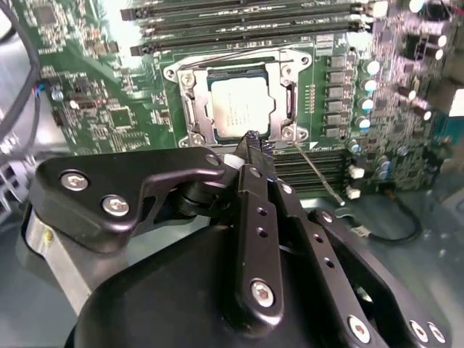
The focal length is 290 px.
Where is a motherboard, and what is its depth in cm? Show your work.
Position in the image: (344, 79)
Edge pixels: (49, 99), (458, 99)
Size in the image = 458 - 49 = 409 px
Actual size ≈ 28.3 cm
Depth = focal length × actual size / size in the image = 290 × 28.3 / 409 = 20.1 cm
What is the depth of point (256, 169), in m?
0.125
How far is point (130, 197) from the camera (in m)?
0.076
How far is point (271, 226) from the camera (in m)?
0.087
